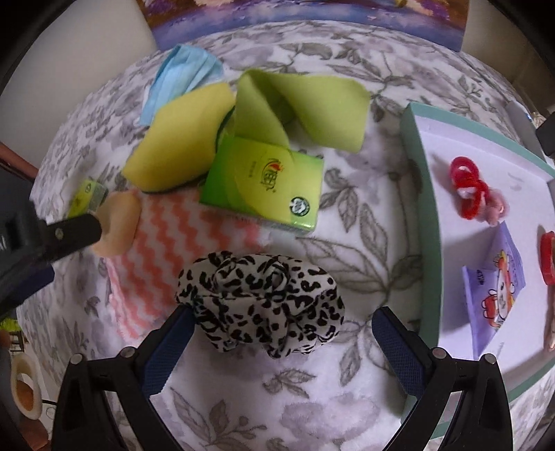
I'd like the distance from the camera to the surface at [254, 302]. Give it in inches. 3.6in
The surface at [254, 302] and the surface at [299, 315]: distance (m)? 0.025m
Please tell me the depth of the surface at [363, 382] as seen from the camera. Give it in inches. 4.2in
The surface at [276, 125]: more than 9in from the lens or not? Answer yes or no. no
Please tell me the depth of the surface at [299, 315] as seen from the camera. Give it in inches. 4.0in
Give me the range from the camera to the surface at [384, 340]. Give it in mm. 88mm
